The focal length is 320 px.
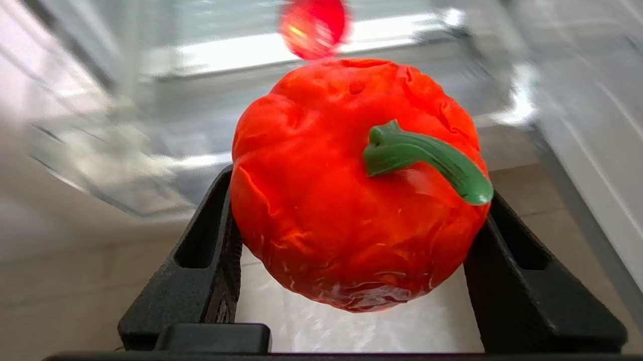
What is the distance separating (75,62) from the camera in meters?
0.461

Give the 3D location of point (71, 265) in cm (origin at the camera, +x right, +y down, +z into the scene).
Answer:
(-90.1, 31.7, 116.0)

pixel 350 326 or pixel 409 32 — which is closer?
pixel 409 32

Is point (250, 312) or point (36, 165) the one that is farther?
point (250, 312)

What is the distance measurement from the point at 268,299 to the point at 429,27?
95.3 centimetres

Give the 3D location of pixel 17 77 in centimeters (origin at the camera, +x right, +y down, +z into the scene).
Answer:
(-43.4, -14.2, 46.3)

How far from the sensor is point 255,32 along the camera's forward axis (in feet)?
1.506

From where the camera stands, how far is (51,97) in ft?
1.664

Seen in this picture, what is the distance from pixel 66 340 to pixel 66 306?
0.109 meters

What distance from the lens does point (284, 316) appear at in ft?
3.550

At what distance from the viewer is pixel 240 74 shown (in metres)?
0.498

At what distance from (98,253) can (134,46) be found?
102.7cm

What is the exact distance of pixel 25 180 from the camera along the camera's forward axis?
2.265 feet

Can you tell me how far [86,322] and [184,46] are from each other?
1.109 metres

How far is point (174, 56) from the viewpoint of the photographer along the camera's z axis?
464 mm

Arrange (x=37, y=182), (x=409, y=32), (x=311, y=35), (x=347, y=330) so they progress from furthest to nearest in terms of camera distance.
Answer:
(x=347, y=330), (x=37, y=182), (x=409, y=32), (x=311, y=35)

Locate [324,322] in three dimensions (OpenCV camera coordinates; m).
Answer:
(0.006, 0.478, 1.073)

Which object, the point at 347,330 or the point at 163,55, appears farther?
the point at 347,330

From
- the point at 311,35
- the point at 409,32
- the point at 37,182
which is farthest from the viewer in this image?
the point at 37,182

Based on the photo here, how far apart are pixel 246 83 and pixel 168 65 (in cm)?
11.4

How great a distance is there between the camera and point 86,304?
3.657 feet

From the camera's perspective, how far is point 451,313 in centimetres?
107.7

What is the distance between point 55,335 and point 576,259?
5.855 ft
